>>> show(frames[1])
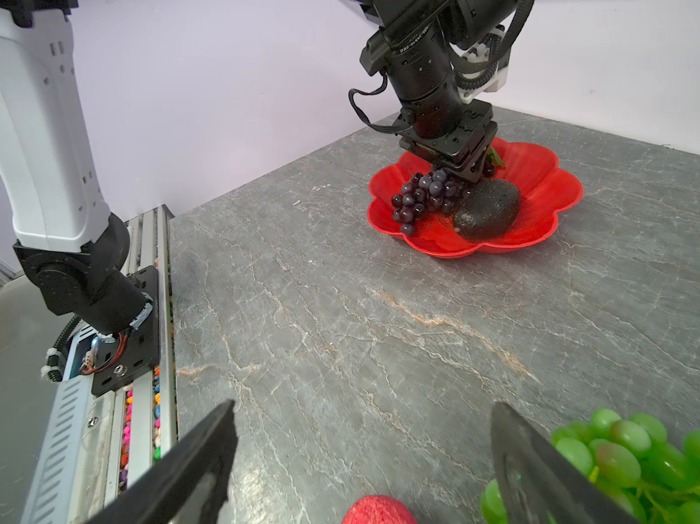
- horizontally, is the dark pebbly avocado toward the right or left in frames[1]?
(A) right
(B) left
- A
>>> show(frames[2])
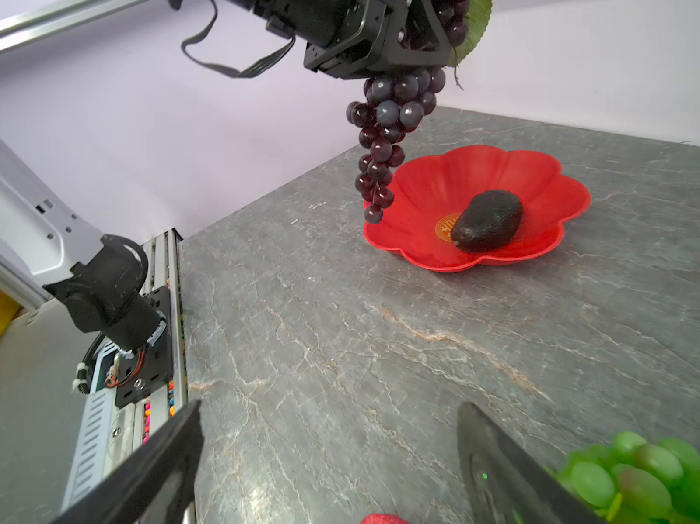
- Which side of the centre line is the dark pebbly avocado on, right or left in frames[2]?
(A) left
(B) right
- B
